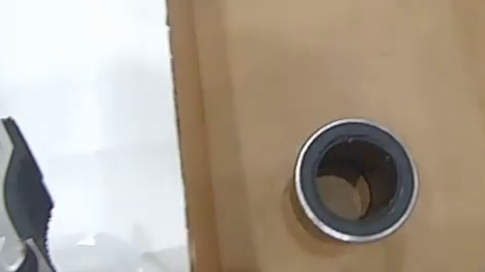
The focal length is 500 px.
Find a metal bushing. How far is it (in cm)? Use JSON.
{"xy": [357, 158], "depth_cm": 22.7}
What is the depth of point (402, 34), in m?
0.29
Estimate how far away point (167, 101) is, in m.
0.28
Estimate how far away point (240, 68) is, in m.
0.29
